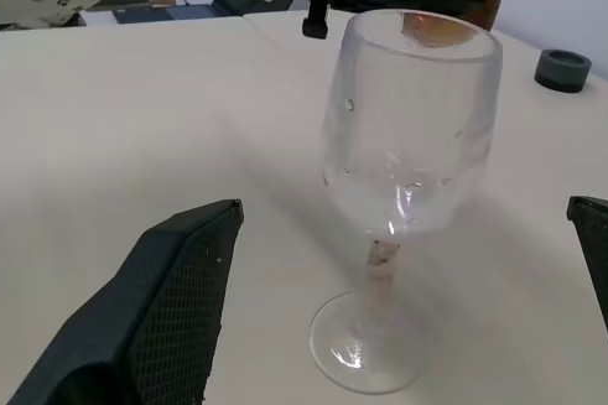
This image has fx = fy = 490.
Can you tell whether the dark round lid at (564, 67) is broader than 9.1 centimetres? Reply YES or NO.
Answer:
NO
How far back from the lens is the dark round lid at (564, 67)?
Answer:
The dark round lid at (564, 67) sits about 60.3 centimetres away.
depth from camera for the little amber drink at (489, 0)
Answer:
That's 24.3 centimetres.
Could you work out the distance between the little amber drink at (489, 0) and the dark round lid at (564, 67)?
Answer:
Roughly 40.9 centimetres in a straight line.
